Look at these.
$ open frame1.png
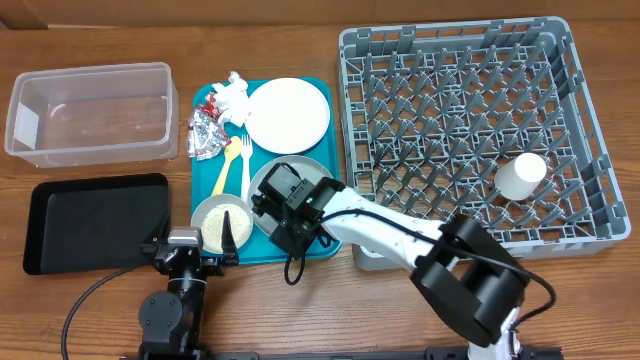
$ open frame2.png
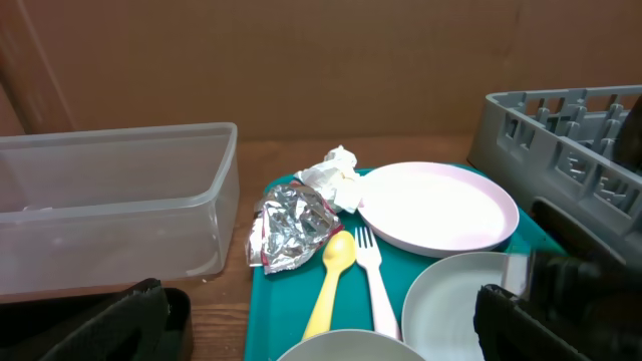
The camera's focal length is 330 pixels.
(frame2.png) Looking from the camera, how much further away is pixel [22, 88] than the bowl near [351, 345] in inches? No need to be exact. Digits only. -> 14
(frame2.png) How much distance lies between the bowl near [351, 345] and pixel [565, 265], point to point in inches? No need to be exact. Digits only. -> 5
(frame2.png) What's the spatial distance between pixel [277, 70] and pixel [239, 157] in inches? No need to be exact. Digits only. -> 6
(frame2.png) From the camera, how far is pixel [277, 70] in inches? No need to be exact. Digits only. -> 22
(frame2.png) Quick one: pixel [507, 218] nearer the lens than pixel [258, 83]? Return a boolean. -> true
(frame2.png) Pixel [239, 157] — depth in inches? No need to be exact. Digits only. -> 22
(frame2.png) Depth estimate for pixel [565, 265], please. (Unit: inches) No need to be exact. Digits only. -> 6
